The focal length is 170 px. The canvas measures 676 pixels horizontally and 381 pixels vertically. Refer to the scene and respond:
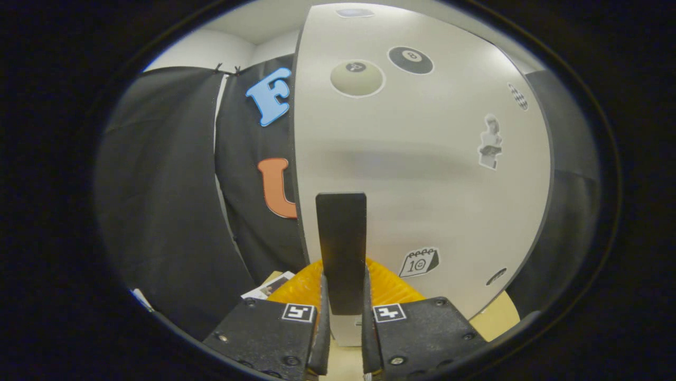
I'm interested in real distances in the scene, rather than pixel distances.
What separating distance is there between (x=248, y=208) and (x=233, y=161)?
267 millimetres

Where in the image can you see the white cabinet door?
[422, 159]

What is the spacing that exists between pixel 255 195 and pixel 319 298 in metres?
0.71

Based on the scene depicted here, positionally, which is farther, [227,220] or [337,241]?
[227,220]

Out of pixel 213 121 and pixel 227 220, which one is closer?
pixel 213 121

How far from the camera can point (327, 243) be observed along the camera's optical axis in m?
0.11

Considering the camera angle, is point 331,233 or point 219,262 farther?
point 219,262

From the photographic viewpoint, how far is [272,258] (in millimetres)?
734

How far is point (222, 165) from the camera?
0.66m

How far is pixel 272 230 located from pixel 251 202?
0.18m

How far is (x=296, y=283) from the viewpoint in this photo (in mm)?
100

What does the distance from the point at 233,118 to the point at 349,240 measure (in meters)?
0.91

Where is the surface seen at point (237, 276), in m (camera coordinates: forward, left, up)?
(0.677, 0.570, -0.523)

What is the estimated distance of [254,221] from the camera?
70.5 cm

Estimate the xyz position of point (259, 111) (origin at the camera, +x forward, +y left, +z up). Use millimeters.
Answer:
(662, 407, 447)

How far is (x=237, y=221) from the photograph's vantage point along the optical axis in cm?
72.6

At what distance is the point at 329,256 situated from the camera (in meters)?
0.12

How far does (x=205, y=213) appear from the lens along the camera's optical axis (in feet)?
1.86
